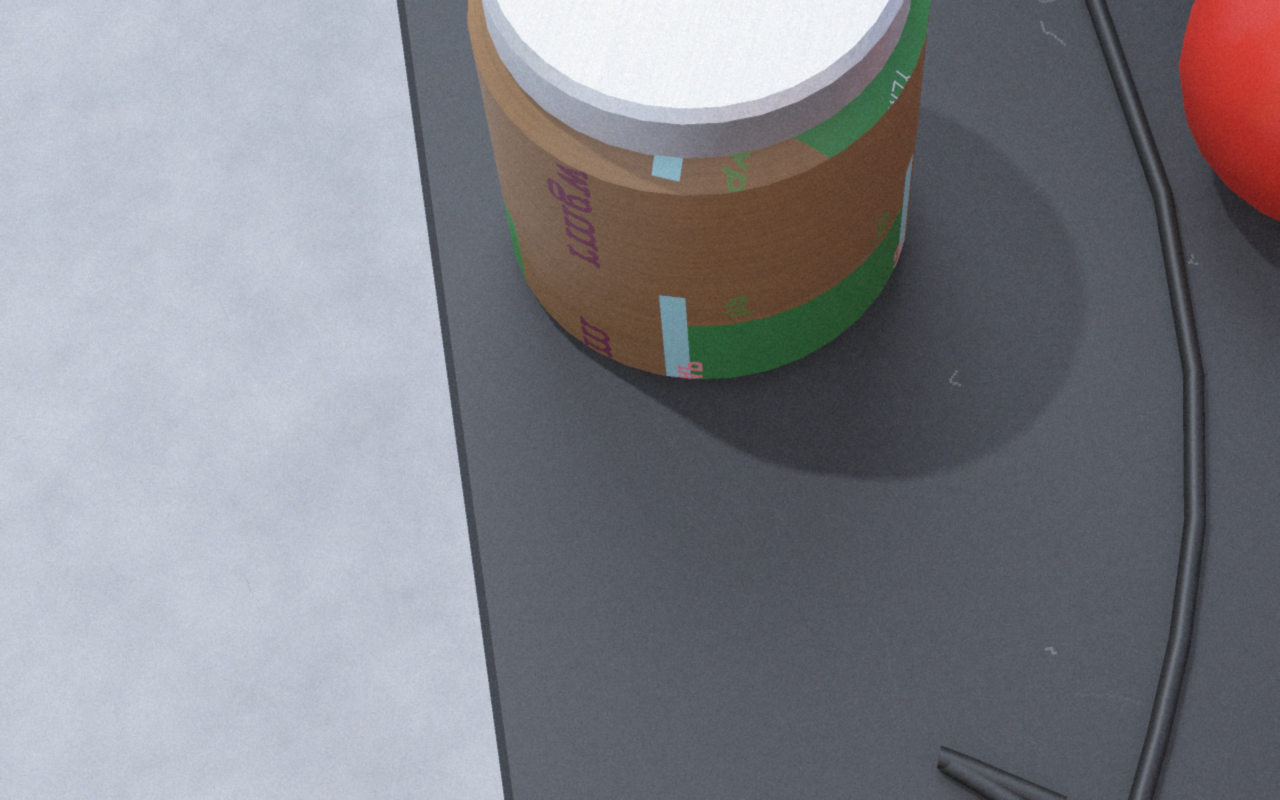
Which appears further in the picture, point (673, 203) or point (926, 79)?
point (926, 79)

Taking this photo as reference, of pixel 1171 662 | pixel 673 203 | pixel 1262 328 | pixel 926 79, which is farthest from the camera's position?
pixel 926 79

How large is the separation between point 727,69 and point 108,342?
1058 mm

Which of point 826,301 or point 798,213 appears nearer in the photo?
point 798,213

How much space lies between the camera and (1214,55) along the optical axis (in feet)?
1.512

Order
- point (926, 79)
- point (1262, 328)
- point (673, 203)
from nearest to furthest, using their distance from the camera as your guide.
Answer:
point (673, 203) < point (1262, 328) < point (926, 79)

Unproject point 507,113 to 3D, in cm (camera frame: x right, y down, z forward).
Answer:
(-2.4, -5.2, 42.3)

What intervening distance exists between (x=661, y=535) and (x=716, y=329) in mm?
45

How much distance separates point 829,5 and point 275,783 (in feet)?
3.099

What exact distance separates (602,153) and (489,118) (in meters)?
0.037

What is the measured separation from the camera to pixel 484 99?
439 millimetres

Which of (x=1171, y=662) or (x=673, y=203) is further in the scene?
(x=1171, y=662)

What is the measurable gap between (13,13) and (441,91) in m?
1.074

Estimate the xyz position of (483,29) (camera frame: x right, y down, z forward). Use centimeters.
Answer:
(-2.9, -6.9, 42.8)

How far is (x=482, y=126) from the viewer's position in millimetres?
517

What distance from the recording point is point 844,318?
47.8 centimetres

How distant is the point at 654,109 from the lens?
0.398m

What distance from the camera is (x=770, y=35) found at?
1.323 feet

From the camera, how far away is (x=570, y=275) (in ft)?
1.508

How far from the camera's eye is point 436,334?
4.573 feet

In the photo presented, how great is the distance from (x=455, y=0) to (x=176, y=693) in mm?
841

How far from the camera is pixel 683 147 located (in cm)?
40.5

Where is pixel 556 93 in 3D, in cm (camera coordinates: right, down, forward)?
(-1.5, -5.4, 40.6)
